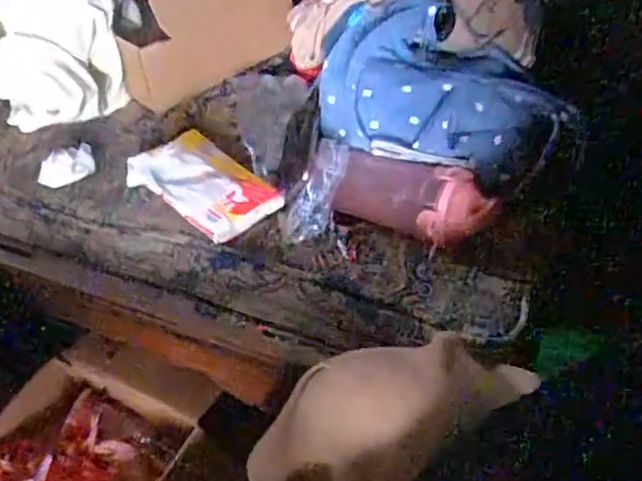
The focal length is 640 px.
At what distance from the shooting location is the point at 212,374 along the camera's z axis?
752 mm

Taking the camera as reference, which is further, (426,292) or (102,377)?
(102,377)

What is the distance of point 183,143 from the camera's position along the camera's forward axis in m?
0.739

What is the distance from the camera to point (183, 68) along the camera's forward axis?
852 millimetres

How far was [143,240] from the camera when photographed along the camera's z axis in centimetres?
71.3

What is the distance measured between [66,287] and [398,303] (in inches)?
16.48

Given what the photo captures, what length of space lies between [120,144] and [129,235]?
0.580 ft

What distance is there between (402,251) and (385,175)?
0.277 feet

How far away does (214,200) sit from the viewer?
2.207 feet

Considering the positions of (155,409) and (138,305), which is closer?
(138,305)

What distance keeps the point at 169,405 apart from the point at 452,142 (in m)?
0.477

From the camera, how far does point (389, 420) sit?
42.0 cm

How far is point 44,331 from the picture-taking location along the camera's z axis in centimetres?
82.1

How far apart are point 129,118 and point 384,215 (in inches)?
15.19

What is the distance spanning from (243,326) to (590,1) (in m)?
0.521

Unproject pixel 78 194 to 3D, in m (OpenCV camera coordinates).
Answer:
(-0.292, -0.055, 0.763)

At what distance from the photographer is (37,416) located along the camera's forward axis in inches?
32.56

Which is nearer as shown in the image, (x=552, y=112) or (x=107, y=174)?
(x=552, y=112)

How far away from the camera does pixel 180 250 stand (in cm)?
69.7

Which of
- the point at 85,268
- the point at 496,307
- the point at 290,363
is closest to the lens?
the point at 496,307

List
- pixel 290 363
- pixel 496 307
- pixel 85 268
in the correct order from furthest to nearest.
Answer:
pixel 85 268, pixel 290 363, pixel 496 307

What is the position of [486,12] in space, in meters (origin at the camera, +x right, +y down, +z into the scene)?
(0.190, -0.262, 0.730)

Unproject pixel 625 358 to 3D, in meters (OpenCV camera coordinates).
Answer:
(0.275, 0.107, 0.572)
